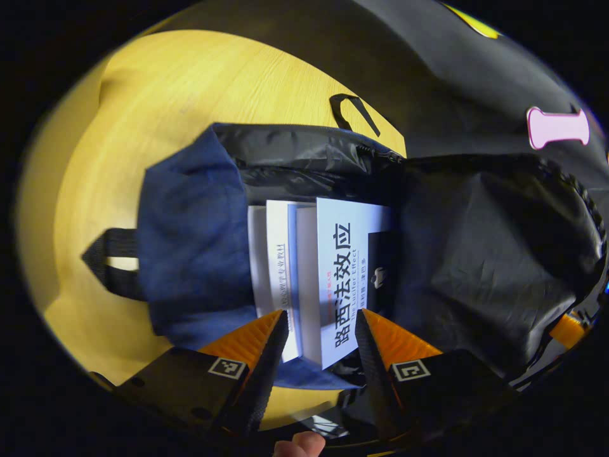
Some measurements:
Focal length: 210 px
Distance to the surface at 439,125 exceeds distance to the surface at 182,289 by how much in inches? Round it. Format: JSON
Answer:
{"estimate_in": 8}
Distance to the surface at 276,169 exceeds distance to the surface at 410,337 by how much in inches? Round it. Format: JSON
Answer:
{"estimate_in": 5}
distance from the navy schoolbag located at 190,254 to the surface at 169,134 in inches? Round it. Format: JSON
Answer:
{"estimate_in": 6}
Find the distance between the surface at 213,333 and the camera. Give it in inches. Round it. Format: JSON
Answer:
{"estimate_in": 7}
